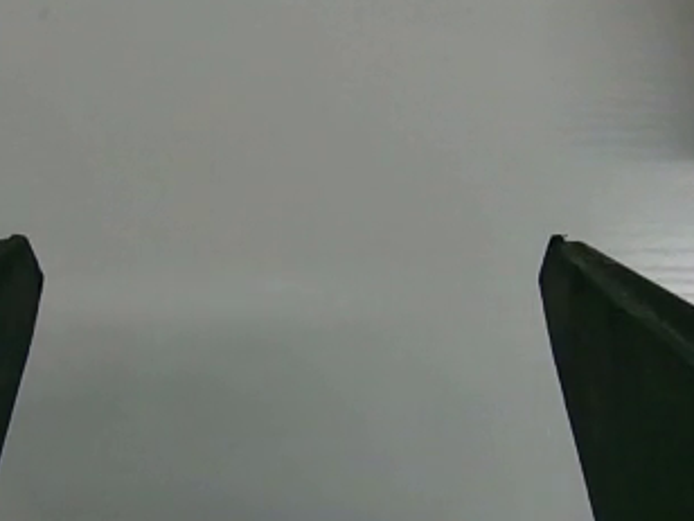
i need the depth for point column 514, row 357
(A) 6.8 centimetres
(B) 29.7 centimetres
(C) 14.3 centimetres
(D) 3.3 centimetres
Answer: B
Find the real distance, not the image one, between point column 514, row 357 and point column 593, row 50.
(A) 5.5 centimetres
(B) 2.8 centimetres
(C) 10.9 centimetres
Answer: C
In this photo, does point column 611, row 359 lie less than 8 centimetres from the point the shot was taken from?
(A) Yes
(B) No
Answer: B
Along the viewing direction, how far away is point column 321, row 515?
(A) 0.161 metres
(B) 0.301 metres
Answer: B
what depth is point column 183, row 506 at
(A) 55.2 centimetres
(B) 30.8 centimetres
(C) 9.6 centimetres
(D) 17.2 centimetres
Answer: B
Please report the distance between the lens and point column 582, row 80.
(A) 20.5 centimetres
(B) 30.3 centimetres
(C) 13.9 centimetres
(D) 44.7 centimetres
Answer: B
